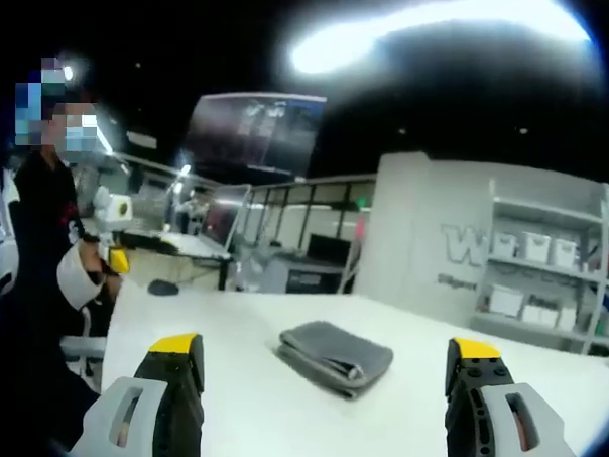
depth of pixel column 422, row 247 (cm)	245.5
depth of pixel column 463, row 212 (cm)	215.1
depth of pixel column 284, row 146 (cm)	70.2
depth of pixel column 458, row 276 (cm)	203.7
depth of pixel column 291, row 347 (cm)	35.1
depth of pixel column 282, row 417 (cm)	19.6
